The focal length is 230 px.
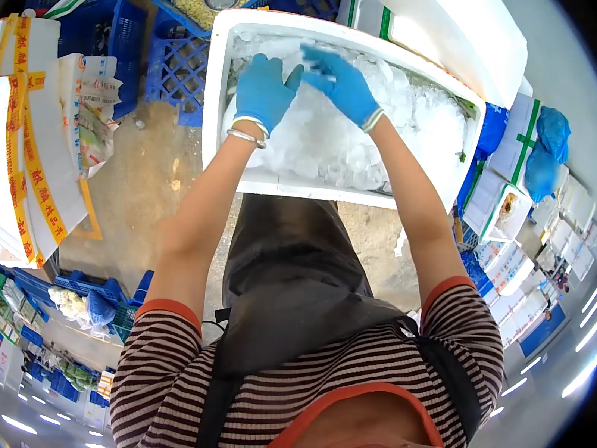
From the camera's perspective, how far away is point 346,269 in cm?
54.1

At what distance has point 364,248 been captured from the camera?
1.766 metres

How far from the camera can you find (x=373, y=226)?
5.398 ft

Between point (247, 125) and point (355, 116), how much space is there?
0.163m

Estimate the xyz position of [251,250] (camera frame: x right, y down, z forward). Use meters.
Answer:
(-0.116, 0.066, 0.563)

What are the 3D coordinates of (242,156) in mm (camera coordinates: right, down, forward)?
(-77, -94, 304)

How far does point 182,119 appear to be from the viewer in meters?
0.911

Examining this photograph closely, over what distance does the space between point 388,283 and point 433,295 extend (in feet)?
6.871

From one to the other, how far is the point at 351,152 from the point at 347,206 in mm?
1051

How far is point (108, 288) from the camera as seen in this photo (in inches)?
59.63

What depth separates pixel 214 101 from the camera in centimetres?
36.8

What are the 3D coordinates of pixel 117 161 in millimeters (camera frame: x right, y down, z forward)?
(-1118, -397, 1061)

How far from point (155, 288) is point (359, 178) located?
470 millimetres

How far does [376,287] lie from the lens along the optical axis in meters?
2.212

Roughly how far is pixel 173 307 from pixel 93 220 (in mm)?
1754

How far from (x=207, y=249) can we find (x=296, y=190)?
268 mm

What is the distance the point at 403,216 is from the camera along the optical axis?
0.369 meters

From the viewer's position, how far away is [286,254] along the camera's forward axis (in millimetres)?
543
